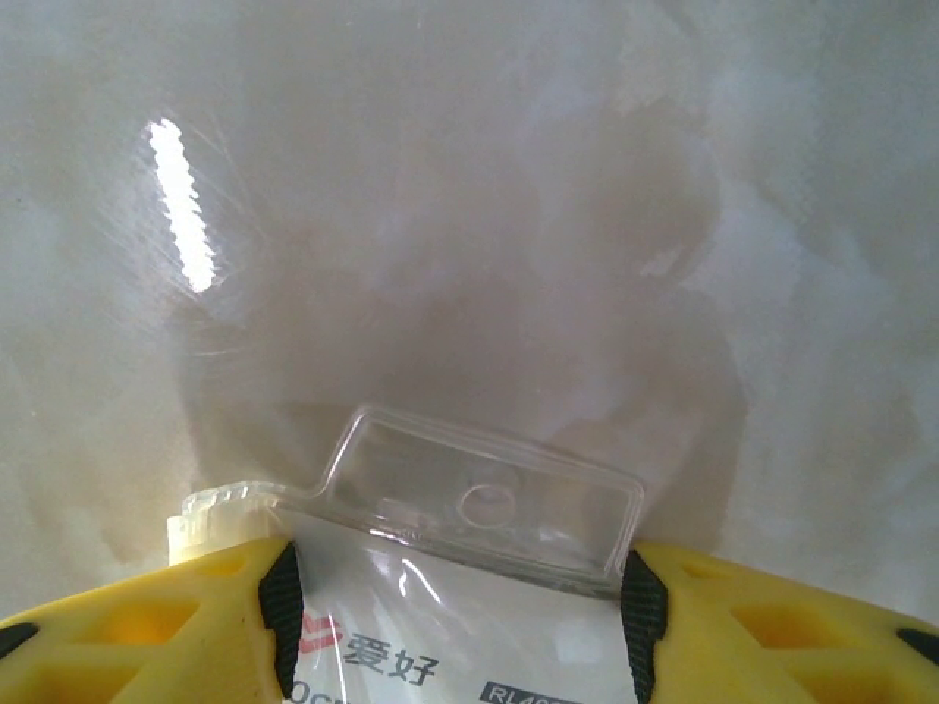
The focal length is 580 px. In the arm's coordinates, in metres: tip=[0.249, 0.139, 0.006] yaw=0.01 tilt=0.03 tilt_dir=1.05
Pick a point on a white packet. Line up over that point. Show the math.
White packet: pixel (440, 646)
Going straight down, the gripper lands at: (464, 567)
Gap right in the picture ≈ -0.004 m
Gap up in the picture ≈ -0.012 m
Picture right, in the arm's axes = (cos(yaw), sin(yaw)) = (cos(0.01), sin(0.01)) = (1.000, 0.010)
Picture up, in the arm's axes = (-sin(yaw), cos(yaw)) = (-0.010, 1.000)
Move = gap right · picture right + gap up · picture up = -0.004 · (1.000, 0.010) + (-0.012) · (-0.010, 1.000) = (-0.004, -0.012) m
New position = tip + move = (0.249, 0.139) + (-0.004, -0.012) = (0.245, 0.127) m
Length of the move = √((-0.004)² + (-0.012)²) = 0.013 m
Lined up before moving (within 0.02 m)? 0.013 < 0.02, so yes
